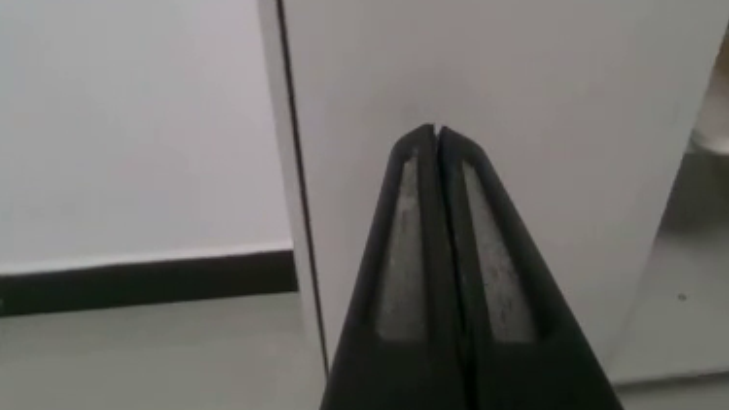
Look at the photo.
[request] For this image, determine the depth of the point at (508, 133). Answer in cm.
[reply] 32.7 cm
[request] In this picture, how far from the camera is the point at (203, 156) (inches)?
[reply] 24.8 in
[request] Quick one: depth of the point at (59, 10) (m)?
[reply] 0.524 m
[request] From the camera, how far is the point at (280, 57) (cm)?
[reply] 27.8 cm
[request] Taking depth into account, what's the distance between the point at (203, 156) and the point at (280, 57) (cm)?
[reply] 37.2 cm
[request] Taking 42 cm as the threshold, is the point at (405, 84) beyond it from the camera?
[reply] No
